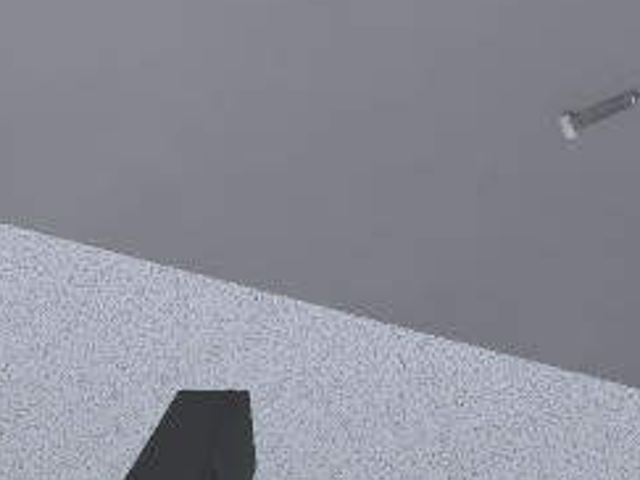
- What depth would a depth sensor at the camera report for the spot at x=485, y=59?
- 0.38 meters
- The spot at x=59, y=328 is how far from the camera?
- 1.78 meters
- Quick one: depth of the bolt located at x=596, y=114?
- 0.38 meters
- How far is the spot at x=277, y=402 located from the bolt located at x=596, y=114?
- 1.51 meters
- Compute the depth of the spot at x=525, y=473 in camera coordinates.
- 1.91 meters
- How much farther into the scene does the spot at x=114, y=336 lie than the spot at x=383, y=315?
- 1.33 meters
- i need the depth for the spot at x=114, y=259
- 1.69 meters
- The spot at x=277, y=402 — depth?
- 1.85 meters
